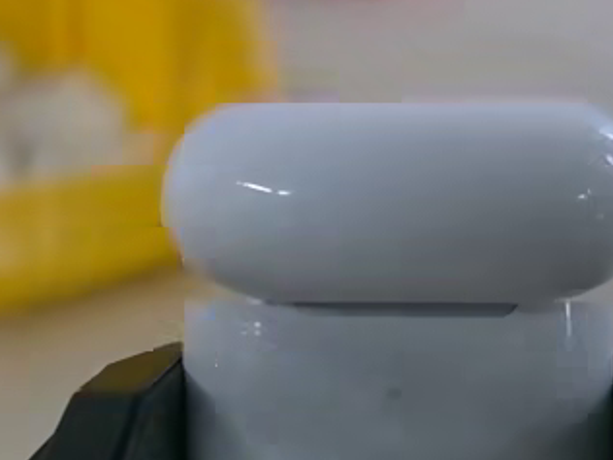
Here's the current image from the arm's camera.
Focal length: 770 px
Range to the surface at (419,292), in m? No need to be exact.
0.08

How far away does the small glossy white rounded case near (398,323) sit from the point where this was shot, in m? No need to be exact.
0.08

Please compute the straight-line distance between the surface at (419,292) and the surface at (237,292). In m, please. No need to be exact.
0.02

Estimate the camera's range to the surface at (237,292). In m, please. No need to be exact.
0.08

